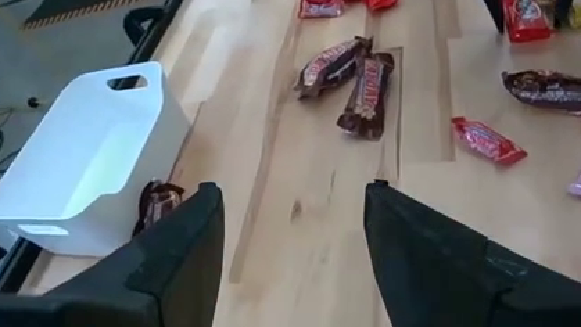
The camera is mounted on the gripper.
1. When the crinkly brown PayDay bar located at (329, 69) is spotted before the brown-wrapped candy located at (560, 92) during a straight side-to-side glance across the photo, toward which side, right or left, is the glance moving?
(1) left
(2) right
(2)
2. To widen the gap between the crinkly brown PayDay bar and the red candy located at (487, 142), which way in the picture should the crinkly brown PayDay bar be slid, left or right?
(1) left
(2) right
(1)
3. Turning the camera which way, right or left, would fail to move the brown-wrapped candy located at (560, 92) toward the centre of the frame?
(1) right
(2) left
(2)
